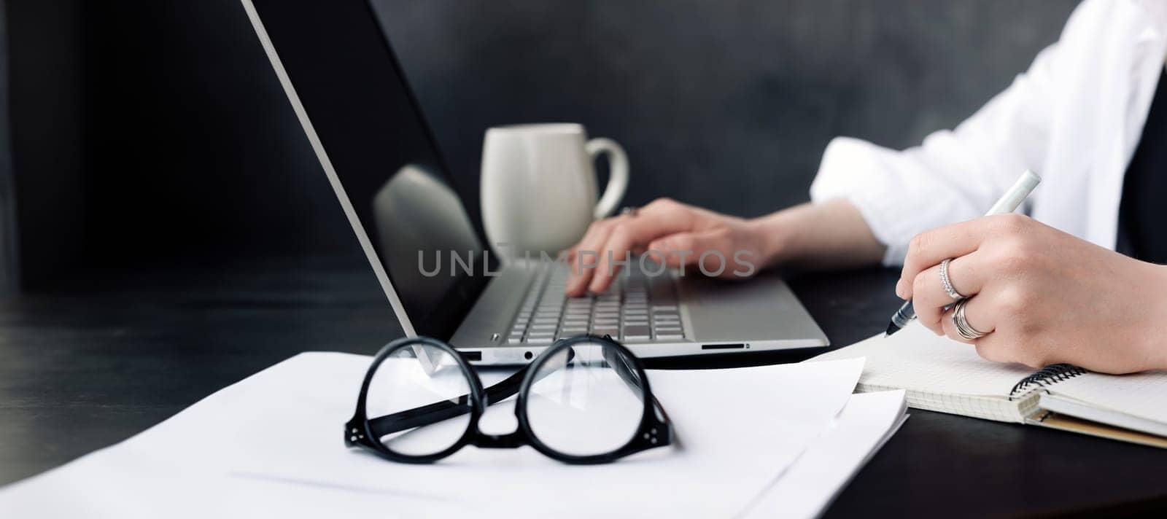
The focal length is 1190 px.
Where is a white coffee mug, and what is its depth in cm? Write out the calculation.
Pixel: (545, 186)
Edges: (482, 219), (620, 147)
Size in the image = sqrt((620 - 482)^2 + (219 - 147)^2) = 156 px
Real size: about 13.0 cm
Depth = focal length * real size / size in the image = 1190 * 13.0 / 156 = 99.2 cm
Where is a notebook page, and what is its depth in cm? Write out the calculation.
Pixel: (937, 375)
Edges: (814, 358), (1017, 405)
Size in the image = sqrt((1017 - 814)^2 + (405 - 358)^2) = 208 px
Real size: about 10.1 cm
Depth = focal length * real size / size in the image = 1190 * 10.1 / 208 = 57.8 cm
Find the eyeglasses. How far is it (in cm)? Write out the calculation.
Pixel: (548, 402)
Edges: (359, 402), (662, 407)
Size in the image = sqrt((662 - 359)^2 + (407 - 402)^2) = 303 px
Real size: about 13.2 cm
Depth = focal length * real size / size in the image = 1190 * 13.2 / 303 = 51.8 cm
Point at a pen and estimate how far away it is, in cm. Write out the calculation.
Pixel: (995, 209)
Edges: (884, 336), (1036, 173)
Size in the image = sqrt((1036 - 884)^2 + (336 - 173)^2) = 223 px
Real size: about 11.4 cm
Depth = focal length * real size / size in the image = 1190 * 11.4 / 223 = 60.8 cm
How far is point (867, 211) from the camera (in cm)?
96.4
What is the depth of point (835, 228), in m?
0.95
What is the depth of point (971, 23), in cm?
130.0
